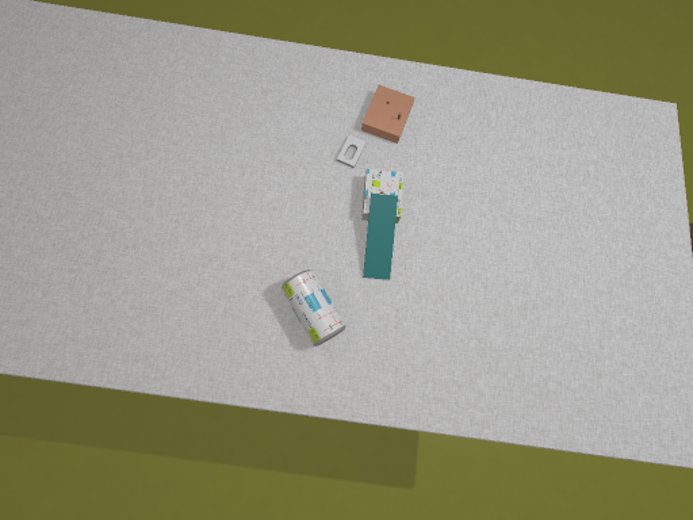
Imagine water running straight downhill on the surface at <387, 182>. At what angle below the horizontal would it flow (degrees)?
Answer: 0°
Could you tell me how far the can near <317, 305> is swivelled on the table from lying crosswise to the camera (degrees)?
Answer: 59°
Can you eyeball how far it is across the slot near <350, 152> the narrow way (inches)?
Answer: 0.8 inches
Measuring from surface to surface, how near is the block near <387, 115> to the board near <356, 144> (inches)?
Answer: 1.0 inches
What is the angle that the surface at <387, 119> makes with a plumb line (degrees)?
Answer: 90°
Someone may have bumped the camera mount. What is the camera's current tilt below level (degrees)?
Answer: 74°
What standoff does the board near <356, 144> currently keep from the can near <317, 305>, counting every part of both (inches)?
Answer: 9.5 inches
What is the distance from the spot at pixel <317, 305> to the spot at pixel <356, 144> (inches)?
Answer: 14.1 inches
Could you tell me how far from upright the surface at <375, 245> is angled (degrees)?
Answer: 73°
